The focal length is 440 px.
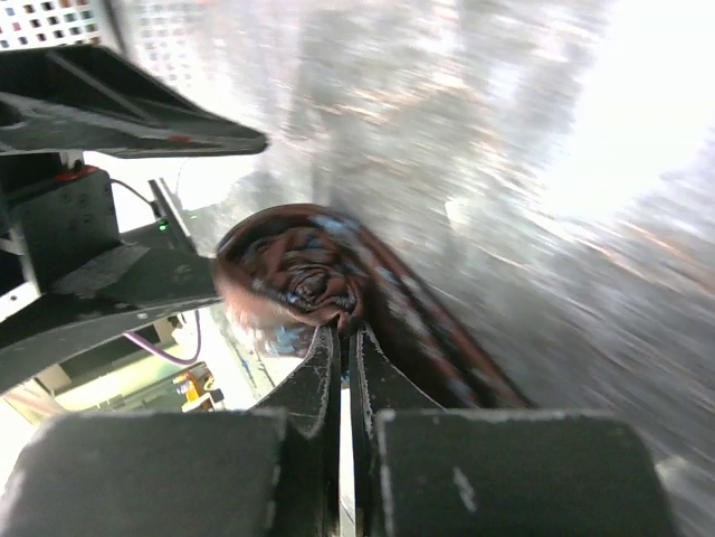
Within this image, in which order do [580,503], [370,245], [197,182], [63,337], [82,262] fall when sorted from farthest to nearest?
[197,182]
[82,262]
[63,337]
[370,245]
[580,503]

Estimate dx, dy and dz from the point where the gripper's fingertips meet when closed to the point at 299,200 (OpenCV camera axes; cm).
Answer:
(-2.1, -4.9, 3.2)

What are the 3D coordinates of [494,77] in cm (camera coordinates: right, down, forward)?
(2.6, -3.5, 8.0)

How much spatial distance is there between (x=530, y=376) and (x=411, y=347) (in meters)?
0.04

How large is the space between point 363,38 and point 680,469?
0.368 feet

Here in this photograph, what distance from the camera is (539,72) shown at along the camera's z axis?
0.07 metres

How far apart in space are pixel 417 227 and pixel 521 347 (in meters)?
0.04

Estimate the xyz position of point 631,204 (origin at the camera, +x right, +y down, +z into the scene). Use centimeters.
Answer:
(4.3, -1.0, 6.7)

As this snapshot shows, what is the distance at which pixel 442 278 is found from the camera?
11.6 cm

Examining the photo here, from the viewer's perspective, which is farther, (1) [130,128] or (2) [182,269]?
(2) [182,269]

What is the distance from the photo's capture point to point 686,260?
2.50 inches

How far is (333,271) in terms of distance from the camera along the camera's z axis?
0.14 metres

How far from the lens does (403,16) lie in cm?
9.3

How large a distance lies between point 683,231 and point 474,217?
0.136ft

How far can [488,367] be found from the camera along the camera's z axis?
0.369 feet

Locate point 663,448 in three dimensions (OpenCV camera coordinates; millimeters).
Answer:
(56, 32, 78)

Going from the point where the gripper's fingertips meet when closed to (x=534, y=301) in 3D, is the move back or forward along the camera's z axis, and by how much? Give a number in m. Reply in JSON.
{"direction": "back", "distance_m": 0.057}

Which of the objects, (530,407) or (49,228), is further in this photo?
(49,228)

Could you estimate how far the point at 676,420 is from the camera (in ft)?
0.24

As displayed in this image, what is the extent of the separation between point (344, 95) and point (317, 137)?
2.5 cm

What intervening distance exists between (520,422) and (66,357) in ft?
0.64

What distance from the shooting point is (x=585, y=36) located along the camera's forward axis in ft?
0.21

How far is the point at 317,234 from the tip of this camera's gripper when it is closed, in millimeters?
34

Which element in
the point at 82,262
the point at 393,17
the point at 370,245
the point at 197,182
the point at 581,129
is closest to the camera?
the point at 581,129

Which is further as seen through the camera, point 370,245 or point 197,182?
point 197,182

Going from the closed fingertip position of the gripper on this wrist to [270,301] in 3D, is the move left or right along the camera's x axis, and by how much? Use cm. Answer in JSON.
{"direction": "left", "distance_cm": 2.5}

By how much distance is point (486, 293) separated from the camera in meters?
0.10
